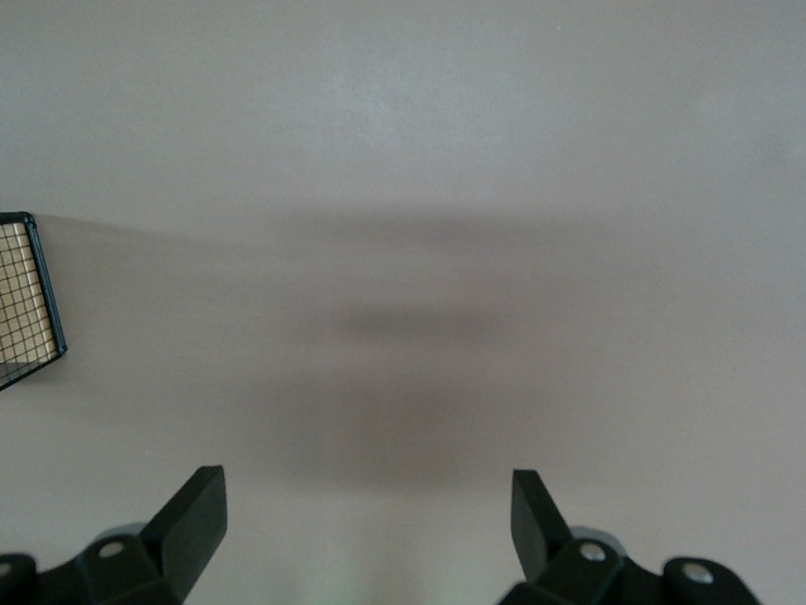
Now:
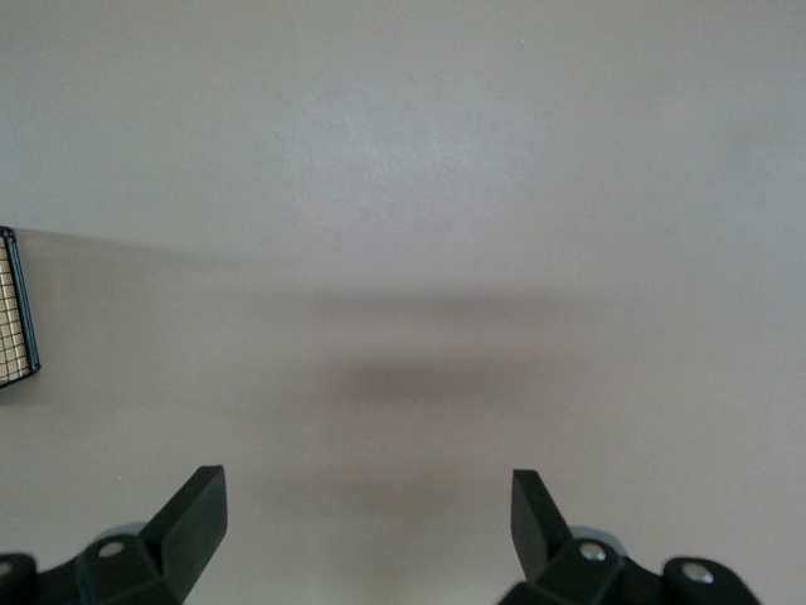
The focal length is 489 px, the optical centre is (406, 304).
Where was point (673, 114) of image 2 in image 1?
[711, 109]
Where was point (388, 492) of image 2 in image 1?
[403, 471]
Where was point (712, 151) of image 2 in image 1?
[747, 150]
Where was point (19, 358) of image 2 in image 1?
[47, 342]
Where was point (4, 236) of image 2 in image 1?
[25, 222]
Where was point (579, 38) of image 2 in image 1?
[619, 25]
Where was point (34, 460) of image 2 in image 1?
[66, 435]
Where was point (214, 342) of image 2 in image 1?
[236, 329]
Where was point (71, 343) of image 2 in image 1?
[95, 327]
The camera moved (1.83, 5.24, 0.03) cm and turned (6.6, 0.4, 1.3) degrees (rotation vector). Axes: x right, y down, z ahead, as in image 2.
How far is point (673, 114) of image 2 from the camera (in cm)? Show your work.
In image 1: (711, 109)
Lens distortion: small
With the camera's turn undone = (711, 109) rotated by (-6.6, -0.4, -1.3) degrees = (691, 166)
Disparity in y = 166 − 114 = 52 px
Pixels from centre = 166 − 304 = -138 px
Depth = (focal length × move down − pixels from centre × move ahead) / disparity = (489 × 5.24 − (-138) × 0.03) / 52 = (2562.36 − (-4.14)) / 52 = 2566.5 / 52 = 49.4 cm
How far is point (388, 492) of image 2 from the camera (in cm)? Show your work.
In image 1: (403, 471)
Lens distortion: small
With the camera's turn undone = (403, 471) rotated by (-6.6, -0.4, -1.3) degrees = (404, 537)
Disparity in y = 537 − 492 = 45 px
Pixels from centre = 537 − 304 = 233 px
Depth = (focal length × move down − pixels from centre × move ahead) / disparity = (489 × 5.24 − 233 × 0.03) / 45 = (2562.36 − 6.99) / 45 = 2555.37 / 45 = 56.8 cm
